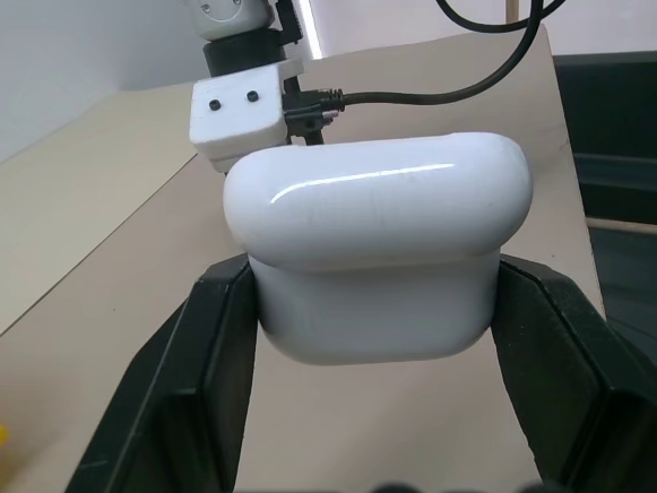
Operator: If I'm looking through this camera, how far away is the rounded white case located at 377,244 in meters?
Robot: 0.073 meters
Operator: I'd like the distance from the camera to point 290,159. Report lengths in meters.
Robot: 0.075 meters
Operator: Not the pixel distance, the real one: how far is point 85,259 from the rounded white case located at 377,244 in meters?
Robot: 0.366 meters
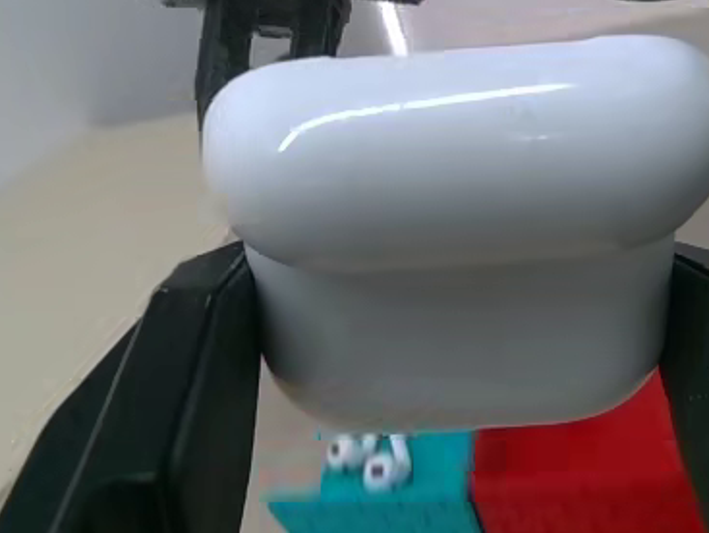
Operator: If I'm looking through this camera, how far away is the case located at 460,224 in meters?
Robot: 0.073 meters
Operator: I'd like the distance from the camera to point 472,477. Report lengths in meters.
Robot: 0.245 meters
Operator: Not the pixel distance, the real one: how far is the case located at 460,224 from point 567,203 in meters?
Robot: 0.010 meters
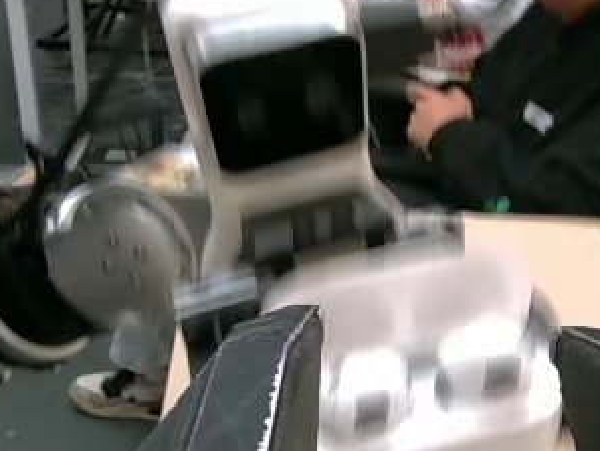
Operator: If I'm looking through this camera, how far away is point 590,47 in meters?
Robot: 1.011 meters
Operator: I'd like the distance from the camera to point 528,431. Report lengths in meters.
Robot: 0.129 meters
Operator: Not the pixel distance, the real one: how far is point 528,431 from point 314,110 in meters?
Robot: 0.099 meters
